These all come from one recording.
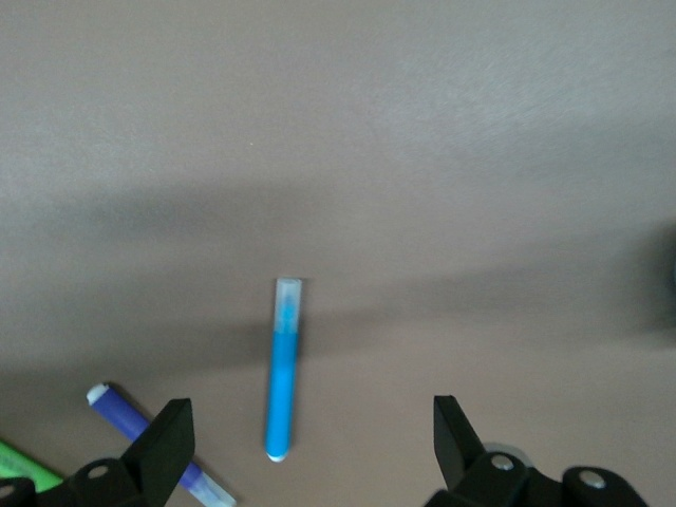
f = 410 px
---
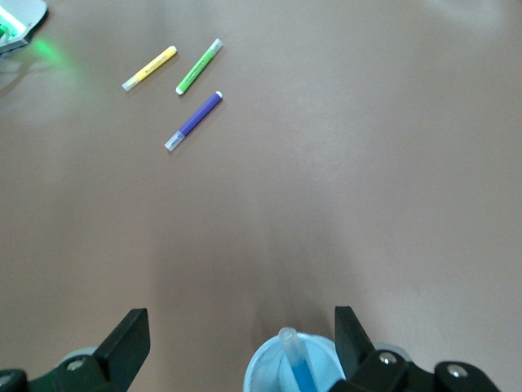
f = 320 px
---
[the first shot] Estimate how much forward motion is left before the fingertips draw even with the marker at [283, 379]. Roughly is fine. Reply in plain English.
Counting only the direction the gripper points, the marker at [283, 379] is ahead of the jaw tips by 11 cm.
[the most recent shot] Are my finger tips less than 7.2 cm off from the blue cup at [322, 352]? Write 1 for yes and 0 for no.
0
